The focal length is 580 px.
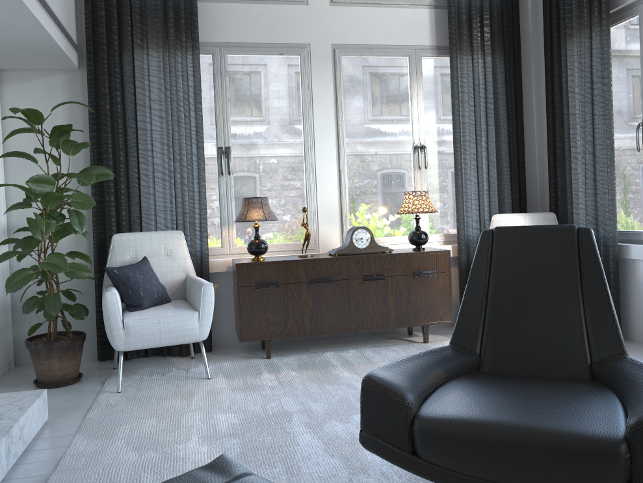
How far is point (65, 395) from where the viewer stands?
120 inches

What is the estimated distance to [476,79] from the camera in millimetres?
4137

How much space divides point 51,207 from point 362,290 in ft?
6.09

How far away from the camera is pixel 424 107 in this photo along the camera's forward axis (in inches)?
167

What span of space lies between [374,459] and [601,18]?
3084 millimetres

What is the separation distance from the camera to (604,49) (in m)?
3.53

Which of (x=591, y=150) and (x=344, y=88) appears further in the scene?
(x=344, y=88)

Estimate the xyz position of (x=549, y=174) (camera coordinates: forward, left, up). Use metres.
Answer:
(4.14, -1.65, 0.48)

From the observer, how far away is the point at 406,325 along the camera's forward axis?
12.3ft

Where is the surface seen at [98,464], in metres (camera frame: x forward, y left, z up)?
(2.16, 0.83, -0.82)

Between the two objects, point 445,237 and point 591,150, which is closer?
point 591,150

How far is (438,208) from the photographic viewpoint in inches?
169

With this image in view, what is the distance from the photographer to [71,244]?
12.3 feet

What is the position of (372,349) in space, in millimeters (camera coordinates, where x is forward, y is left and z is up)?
(3704, -324, -689)

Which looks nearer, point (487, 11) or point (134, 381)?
point (134, 381)

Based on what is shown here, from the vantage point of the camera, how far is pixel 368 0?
161 inches

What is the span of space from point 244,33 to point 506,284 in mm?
2757

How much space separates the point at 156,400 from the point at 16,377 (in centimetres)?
114

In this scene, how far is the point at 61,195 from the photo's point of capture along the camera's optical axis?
9.18ft

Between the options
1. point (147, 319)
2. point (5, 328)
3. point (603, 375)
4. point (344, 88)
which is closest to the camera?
point (603, 375)

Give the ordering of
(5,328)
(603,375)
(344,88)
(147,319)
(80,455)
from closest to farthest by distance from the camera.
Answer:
(603,375) < (80,455) < (147,319) < (5,328) < (344,88)

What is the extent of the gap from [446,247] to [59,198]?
2614mm

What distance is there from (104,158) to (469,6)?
2774mm
